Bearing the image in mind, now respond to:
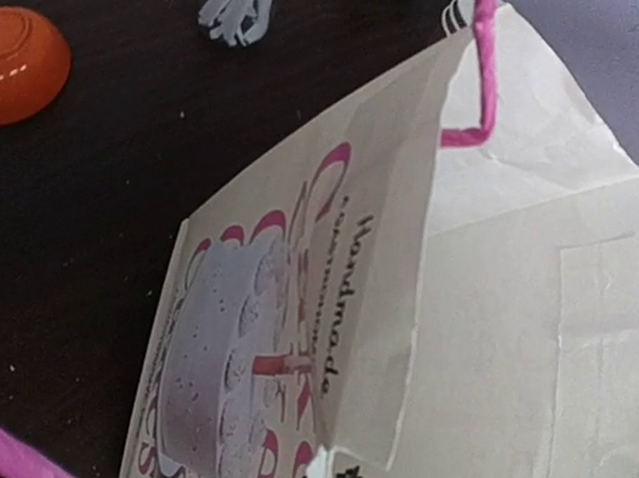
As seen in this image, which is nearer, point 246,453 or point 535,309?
point 246,453

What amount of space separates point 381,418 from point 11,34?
0.401m

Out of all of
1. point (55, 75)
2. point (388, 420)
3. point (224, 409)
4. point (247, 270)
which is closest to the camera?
point (388, 420)

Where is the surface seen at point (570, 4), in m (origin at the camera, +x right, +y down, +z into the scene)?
(0.374, -0.354, 0.584)

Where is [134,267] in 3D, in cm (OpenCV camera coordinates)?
(-14.2, 2.1, 34.5)

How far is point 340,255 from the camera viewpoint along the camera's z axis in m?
0.112

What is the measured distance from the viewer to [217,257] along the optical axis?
0.219 m

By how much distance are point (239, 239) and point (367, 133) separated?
92mm

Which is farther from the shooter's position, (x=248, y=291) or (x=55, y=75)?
(x=55, y=75)

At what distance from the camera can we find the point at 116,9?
40.7 cm

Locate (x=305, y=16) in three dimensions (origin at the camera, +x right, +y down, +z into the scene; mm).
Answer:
(-16, -244, 480)

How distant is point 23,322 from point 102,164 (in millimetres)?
141

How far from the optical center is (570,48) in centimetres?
62.0

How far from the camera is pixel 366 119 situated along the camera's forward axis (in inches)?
5.40

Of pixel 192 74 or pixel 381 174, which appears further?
pixel 192 74

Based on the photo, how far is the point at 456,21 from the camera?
40.1 centimetres

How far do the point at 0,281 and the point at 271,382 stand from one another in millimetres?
282

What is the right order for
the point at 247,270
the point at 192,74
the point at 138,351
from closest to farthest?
1. the point at 247,270
2. the point at 138,351
3. the point at 192,74

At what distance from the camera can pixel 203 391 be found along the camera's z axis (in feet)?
0.594

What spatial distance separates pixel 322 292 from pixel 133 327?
0.865ft

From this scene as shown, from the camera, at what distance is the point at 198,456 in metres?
0.170

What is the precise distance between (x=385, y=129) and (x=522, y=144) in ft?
0.260

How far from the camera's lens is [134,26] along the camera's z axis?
408mm
